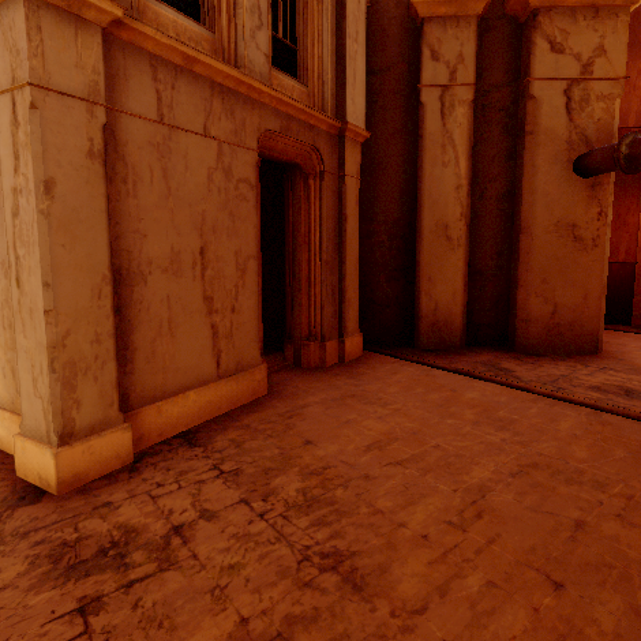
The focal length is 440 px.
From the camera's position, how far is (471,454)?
4.86 meters

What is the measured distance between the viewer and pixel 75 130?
4.13 meters

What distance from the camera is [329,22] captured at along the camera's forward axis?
300 inches

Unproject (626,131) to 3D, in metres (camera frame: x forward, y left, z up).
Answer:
(11.73, -8.90, 5.49)

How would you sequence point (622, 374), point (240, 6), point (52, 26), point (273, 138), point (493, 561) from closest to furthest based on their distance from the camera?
1. point (493, 561)
2. point (52, 26)
3. point (240, 6)
4. point (273, 138)
5. point (622, 374)

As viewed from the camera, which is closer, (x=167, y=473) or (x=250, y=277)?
(x=167, y=473)

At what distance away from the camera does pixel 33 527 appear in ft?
12.8

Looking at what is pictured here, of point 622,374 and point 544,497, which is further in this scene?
point 622,374

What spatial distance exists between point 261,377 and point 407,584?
423 centimetres

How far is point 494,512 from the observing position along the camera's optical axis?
3816mm

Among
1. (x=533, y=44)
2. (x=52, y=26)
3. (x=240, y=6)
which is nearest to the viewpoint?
(x=52, y=26)

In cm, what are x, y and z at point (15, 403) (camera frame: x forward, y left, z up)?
(512, 331, -88)

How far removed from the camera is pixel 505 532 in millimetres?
3543

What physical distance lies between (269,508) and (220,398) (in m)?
2.45

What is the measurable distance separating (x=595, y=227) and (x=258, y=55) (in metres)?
7.44

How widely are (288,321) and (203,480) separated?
4435 mm

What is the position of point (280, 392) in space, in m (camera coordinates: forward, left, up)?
(7.12, 0.61, -1.12)

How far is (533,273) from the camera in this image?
9.07m

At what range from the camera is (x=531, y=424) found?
18.4 feet

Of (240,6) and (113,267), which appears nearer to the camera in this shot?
(113,267)

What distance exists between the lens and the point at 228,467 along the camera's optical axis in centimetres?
477

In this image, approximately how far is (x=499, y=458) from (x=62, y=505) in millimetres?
4312

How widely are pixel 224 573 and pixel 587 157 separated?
918 cm
